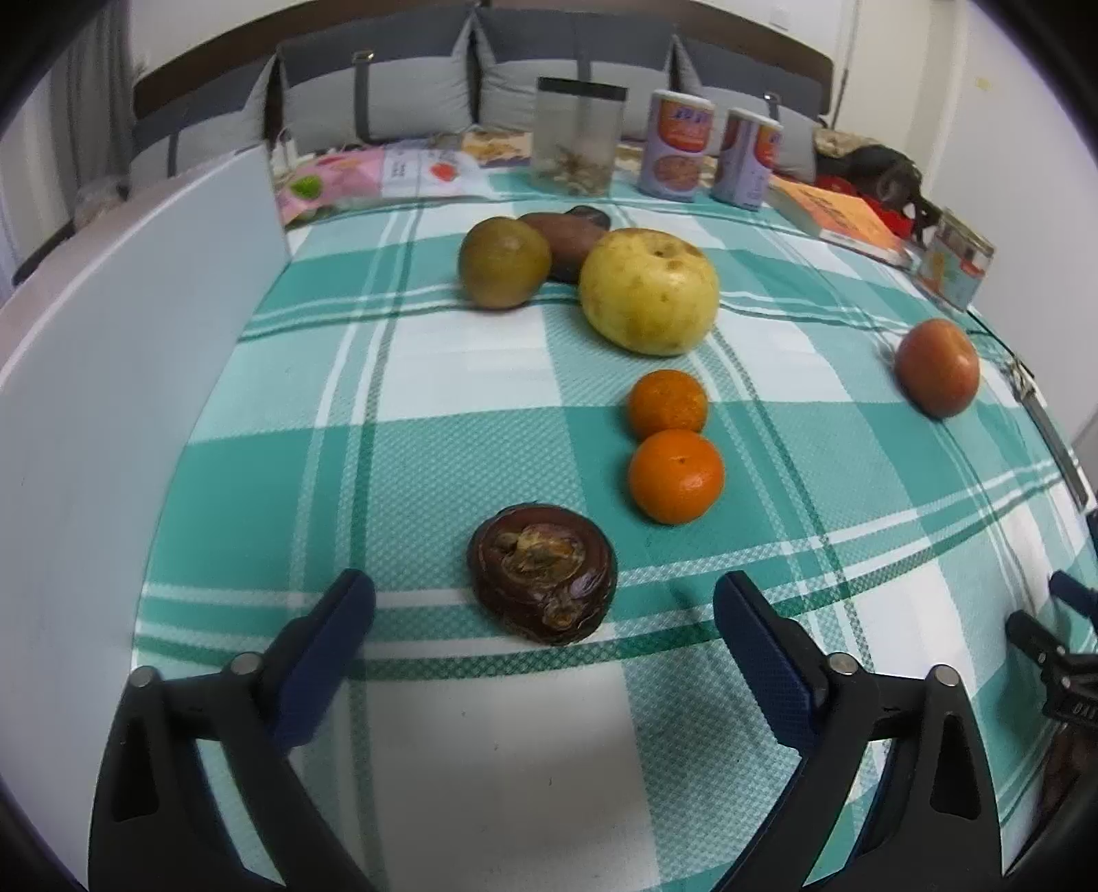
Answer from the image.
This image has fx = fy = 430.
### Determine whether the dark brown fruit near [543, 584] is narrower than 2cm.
no

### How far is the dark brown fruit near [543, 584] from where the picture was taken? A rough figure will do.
11cm

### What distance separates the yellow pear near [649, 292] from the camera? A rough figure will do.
17cm

